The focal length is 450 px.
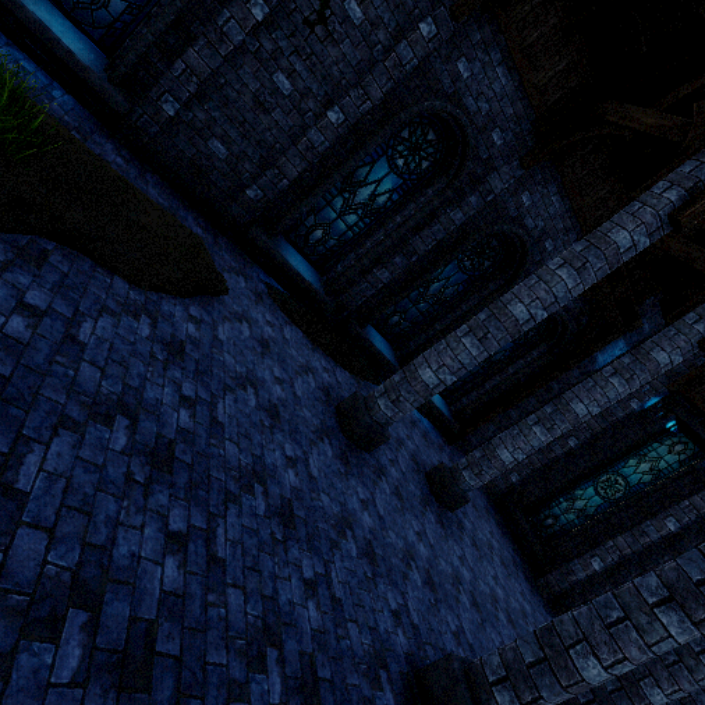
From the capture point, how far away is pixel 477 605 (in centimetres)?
720

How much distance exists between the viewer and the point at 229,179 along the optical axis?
26.3ft

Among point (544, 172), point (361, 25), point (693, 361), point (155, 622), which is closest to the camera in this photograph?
point (155, 622)

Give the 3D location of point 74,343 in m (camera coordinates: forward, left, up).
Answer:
(3.66, 2.28, 0.07)

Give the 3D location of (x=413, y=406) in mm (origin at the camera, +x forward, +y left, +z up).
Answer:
(7120, -969, -868)

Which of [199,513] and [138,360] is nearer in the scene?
[199,513]

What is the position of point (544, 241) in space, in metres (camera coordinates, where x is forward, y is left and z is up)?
(10.35, -4.42, 2.54)

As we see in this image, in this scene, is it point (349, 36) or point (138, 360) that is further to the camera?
point (349, 36)

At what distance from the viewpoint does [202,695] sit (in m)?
2.67

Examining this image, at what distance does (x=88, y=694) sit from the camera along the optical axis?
7.25ft

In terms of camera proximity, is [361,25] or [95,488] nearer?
[95,488]

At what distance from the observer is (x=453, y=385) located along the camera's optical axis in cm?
1315

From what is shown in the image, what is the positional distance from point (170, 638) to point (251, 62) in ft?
25.2

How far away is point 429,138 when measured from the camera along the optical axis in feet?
28.8

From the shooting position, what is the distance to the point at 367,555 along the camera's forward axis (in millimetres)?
5335

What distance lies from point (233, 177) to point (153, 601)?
7.06 m

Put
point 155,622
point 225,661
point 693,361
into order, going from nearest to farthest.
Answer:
point 155,622 < point 225,661 < point 693,361

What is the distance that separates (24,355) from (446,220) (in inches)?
317

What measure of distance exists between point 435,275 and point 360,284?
80.2 inches

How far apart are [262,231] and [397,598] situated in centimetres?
653

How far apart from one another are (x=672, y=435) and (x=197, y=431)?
12.6 m

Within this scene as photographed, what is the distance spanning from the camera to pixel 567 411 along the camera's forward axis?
329 inches

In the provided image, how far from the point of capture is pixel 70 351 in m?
3.57
